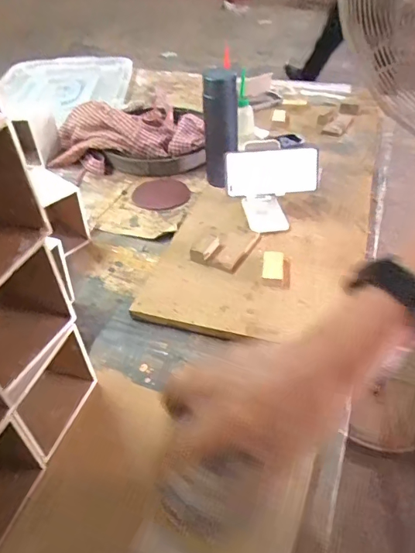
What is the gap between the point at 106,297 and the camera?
0.682 metres

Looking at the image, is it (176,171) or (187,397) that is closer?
(187,397)

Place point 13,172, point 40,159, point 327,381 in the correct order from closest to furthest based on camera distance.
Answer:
point 327,381 → point 13,172 → point 40,159

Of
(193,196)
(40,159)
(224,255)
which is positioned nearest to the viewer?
(224,255)

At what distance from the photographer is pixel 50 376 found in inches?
21.01

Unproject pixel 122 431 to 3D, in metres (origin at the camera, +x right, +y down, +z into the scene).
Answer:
(-0.099, 0.180, 0.504)

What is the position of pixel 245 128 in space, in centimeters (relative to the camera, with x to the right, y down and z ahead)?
(8.4, -32.8, 96.3)

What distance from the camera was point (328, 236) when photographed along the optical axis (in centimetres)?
77.1

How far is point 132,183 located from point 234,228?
310 mm

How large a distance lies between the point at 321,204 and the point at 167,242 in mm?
306

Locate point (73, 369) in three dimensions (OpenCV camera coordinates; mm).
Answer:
(-168, 117, 544)

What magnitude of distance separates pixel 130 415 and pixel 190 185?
540 millimetres

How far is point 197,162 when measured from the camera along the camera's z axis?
933mm

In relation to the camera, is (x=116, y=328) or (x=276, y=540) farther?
(x=116, y=328)

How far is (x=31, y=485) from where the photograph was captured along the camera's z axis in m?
0.456

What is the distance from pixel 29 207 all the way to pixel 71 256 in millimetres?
374

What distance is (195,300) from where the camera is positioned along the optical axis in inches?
24.86

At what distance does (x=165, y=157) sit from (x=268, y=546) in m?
0.792

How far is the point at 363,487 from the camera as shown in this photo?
125.1 centimetres

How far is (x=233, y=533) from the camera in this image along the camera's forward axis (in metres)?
0.308

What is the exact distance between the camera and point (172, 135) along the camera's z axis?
95.0 cm

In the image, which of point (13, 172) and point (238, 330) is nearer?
point (13, 172)

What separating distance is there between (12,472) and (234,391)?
0.312m
